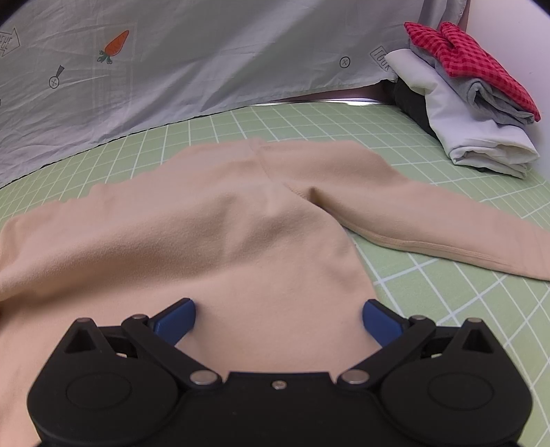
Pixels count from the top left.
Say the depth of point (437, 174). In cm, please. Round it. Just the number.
28
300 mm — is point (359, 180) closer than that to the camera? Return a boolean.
True
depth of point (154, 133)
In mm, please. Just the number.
373
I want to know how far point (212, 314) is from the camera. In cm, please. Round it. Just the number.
14
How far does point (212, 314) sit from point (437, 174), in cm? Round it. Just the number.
31
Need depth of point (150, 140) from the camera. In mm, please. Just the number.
353
